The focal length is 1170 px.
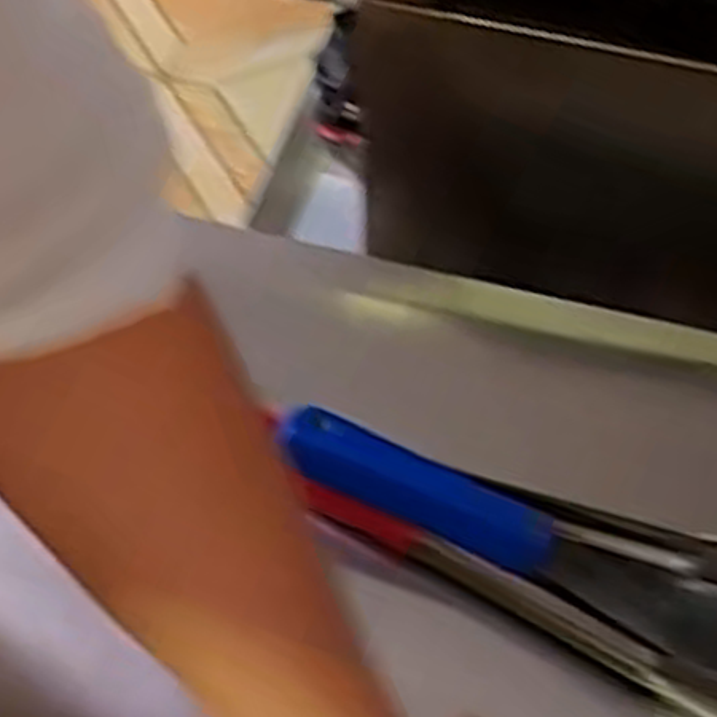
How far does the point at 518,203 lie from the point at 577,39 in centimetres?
12.4

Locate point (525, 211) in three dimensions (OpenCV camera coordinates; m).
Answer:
(0.091, -0.080, 0.632)

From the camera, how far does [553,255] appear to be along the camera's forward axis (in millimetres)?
647

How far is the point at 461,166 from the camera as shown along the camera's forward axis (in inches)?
24.46

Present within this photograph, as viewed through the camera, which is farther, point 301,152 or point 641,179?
point 301,152

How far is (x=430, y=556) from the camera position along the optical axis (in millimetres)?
478

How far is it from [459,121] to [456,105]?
0.012m

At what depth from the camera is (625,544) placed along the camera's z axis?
1.603 feet

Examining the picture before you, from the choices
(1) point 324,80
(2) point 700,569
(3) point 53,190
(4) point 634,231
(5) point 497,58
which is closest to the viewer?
(3) point 53,190

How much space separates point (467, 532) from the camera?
1.534ft

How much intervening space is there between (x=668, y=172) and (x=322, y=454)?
0.763ft

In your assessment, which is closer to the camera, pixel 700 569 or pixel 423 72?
pixel 700 569

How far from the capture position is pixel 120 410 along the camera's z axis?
314mm

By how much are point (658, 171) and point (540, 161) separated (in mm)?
61

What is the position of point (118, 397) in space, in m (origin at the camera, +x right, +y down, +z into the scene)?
(-0.062, 0.010, 0.312)

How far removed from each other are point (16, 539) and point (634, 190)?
0.385 metres

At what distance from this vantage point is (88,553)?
0.336 metres

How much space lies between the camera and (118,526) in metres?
0.325

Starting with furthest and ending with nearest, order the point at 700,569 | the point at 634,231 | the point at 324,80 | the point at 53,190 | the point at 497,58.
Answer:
the point at 324,80
the point at 634,231
the point at 497,58
the point at 700,569
the point at 53,190

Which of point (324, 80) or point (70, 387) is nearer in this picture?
point (70, 387)

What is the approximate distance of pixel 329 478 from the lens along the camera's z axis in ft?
1.561

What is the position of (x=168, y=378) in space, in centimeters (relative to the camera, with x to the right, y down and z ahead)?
(-5.0, 0.5, 31.5)

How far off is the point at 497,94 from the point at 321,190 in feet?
0.706
